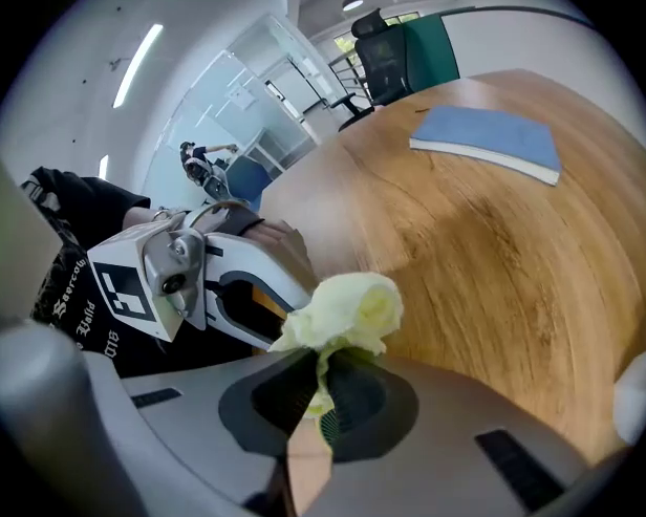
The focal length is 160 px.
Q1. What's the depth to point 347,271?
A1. Around 19.1 centimeters

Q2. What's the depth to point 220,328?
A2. Around 12.7 centimeters

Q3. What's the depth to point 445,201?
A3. Around 15.2 centimeters

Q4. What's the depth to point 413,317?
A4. Around 13.1 centimeters

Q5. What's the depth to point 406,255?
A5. Around 15.8 centimeters

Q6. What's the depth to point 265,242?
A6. Around 9.6 centimeters

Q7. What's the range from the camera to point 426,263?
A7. Around 14.2 centimeters

